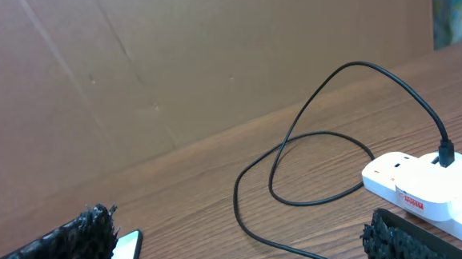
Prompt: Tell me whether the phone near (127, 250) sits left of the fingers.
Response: yep

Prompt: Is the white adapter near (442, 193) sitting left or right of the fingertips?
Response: right

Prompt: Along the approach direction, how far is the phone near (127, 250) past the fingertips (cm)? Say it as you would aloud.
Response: nineteen centimetres

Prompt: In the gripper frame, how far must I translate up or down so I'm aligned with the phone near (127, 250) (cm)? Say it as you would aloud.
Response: down: twenty-five centimetres

